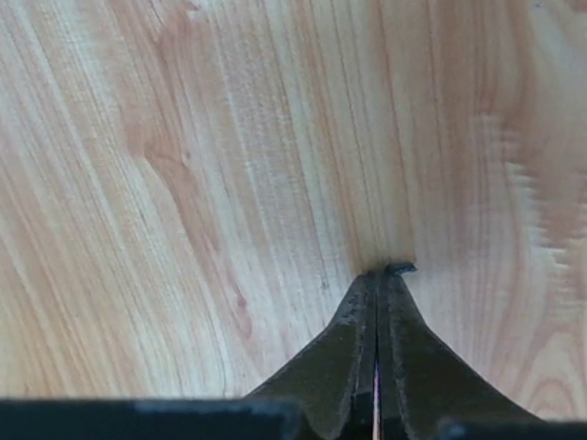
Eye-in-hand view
In camera coordinates, the spot at (13,115) has a depth of 132 mm.
Measured from the camera, the spot at (540,269) is 142 mm away.
In camera coordinates, the spot at (153,227) has a depth of 146 mm.
From the lens, the spot at (142,97) is about 126 mm away.
Between the spot at (112,333) and the spot at (159,220), the one closer to the camera is the spot at (159,220).
Relative to the camera, the spot at (300,275) sits at a depth of 150 mm.
The direct distance between the spot at (300,275) and the spot at (112,333) works out to 54 mm.
Taking depth into account, the spot at (13,115) and the spot at (153,227) are 36 mm apart.
